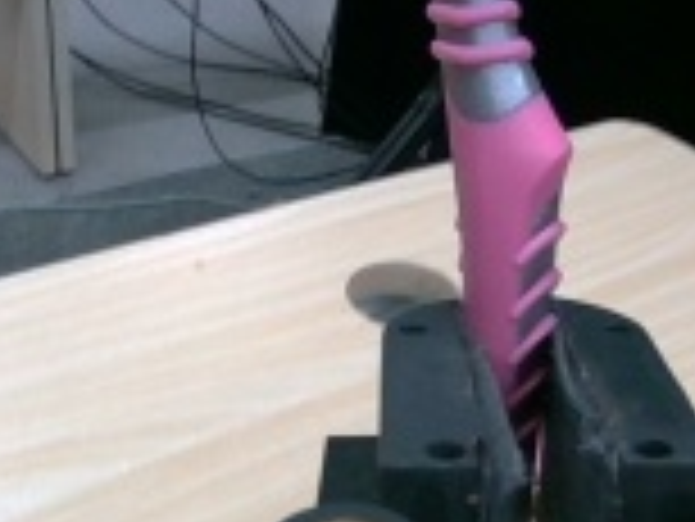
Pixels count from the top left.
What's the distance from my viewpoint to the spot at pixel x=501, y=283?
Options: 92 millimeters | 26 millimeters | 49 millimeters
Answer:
92 millimeters
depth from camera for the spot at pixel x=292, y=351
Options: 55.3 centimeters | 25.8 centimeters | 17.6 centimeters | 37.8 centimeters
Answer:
37.8 centimeters
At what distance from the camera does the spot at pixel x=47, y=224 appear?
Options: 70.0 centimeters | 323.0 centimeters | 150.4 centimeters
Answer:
150.4 centimeters
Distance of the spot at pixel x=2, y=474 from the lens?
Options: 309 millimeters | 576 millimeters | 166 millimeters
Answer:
309 millimeters
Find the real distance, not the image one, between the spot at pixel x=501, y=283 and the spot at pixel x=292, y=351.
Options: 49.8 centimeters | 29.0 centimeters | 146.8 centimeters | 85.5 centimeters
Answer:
29.0 centimeters
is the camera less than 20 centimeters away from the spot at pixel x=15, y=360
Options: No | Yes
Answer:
No
